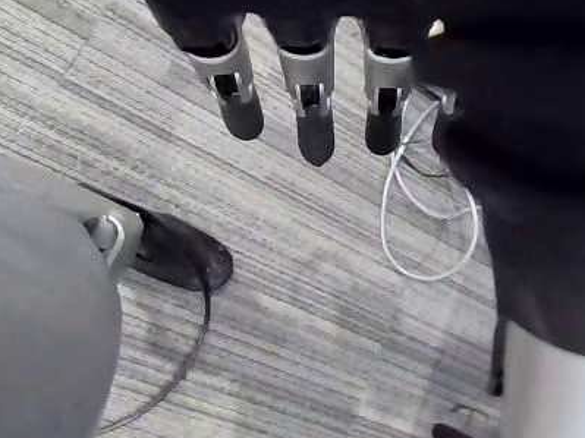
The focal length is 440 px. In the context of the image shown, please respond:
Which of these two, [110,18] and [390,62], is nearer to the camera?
[390,62]

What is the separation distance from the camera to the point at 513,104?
0.048 m

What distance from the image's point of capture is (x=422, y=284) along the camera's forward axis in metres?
0.609

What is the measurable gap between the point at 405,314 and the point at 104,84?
0.460m

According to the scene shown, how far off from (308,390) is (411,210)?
0.910 feet

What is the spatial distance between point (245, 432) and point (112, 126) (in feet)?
1.218

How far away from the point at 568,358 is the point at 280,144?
526 millimetres

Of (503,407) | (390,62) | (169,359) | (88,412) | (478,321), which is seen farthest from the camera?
(478,321)

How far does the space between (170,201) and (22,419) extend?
418 millimetres

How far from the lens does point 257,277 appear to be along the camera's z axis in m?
0.539

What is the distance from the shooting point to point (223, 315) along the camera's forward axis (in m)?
0.523

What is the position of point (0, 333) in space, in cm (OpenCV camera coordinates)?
(-7.0, 2.8, 12.0)

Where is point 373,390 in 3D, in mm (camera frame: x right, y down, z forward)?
(107, 225, 569)

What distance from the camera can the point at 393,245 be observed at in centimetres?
60.0

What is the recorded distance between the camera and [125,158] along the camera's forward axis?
0.513 m

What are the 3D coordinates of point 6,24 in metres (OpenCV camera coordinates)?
(-0.291, -0.202, 0.507)

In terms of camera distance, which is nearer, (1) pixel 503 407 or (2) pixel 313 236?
(1) pixel 503 407

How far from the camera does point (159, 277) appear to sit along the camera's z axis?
50.3 cm

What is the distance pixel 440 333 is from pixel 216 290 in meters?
0.320

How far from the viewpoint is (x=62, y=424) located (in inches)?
5.04

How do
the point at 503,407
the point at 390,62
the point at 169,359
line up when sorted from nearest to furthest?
the point at 503,407, the point at 390,62, the point at 169,359

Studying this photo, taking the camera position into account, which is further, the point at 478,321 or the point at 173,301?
the point at 478,321

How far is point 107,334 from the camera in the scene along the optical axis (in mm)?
166
